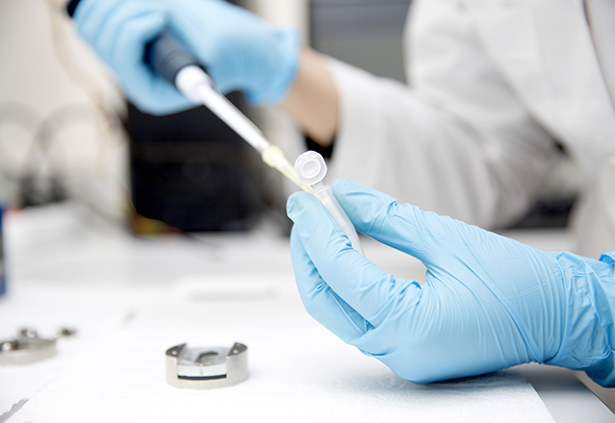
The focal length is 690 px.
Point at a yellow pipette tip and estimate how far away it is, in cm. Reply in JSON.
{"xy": [282, 165], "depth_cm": 40.6}
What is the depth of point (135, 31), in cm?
57.3
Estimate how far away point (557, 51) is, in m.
0.527
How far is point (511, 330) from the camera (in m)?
0.358
